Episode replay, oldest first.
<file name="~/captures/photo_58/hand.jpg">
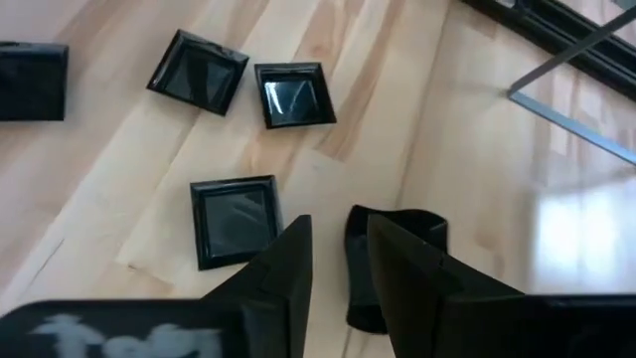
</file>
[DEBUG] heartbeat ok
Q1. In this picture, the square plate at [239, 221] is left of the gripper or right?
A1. left

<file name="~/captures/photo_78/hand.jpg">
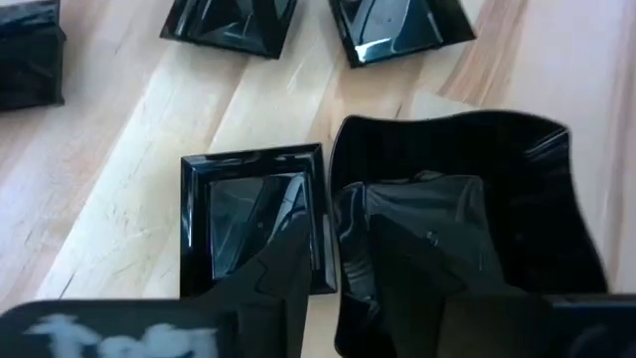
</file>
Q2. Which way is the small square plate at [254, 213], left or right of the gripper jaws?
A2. left

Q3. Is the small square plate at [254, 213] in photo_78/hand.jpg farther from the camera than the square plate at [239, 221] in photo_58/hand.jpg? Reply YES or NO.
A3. NO

